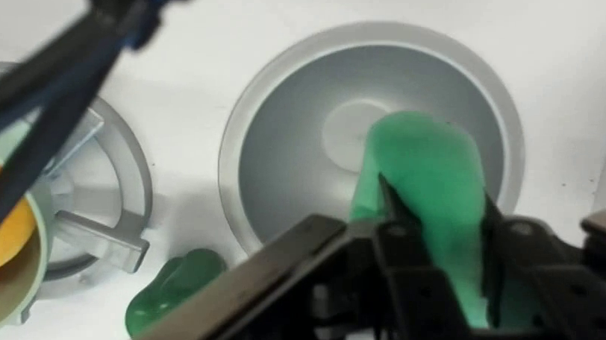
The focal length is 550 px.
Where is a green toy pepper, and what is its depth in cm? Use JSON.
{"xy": [196, 268], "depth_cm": 27.7}
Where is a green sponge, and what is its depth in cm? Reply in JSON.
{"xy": [422, 150], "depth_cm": 15.8}
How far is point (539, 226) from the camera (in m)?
0.131
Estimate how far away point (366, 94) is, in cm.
28.3
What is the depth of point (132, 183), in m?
0.274
